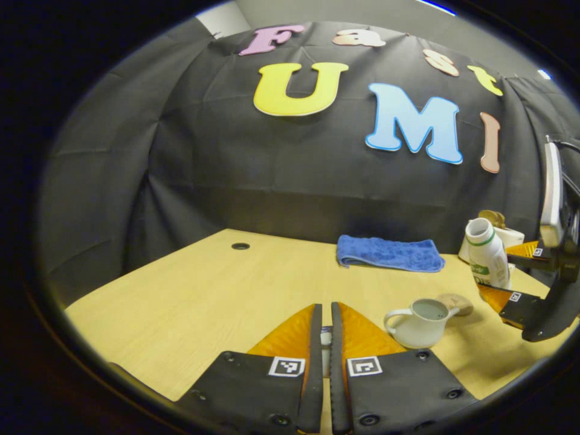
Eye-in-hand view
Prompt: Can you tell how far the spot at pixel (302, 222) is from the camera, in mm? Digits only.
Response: 680

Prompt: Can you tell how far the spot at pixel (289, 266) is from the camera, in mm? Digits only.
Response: 478

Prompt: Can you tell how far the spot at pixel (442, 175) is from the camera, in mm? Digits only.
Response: 510

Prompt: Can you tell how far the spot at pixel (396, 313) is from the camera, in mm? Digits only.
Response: 194

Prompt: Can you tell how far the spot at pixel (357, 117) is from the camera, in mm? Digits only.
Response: 559

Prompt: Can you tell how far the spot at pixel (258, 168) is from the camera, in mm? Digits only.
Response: 647

